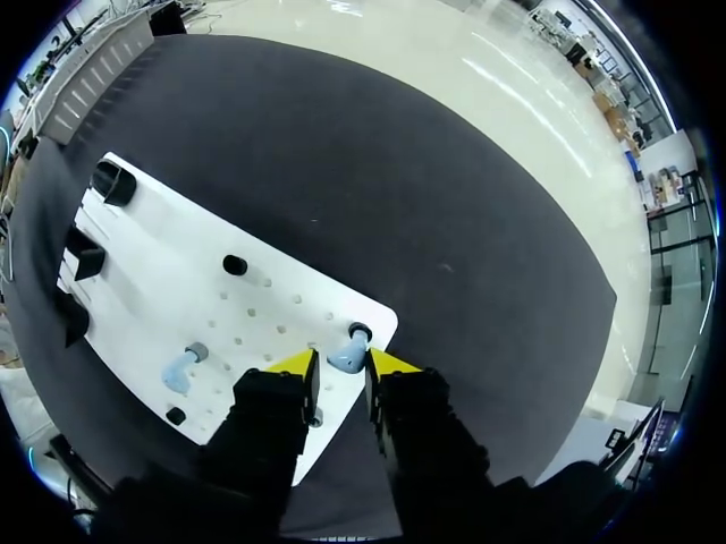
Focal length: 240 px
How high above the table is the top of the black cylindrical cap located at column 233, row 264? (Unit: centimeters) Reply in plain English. It reaches 1.5 cm.
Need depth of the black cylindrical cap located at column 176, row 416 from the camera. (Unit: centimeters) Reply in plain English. The depth is 10.6 cm.
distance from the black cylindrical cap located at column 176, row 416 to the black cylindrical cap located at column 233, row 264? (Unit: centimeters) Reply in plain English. Close to 11.8 cm.
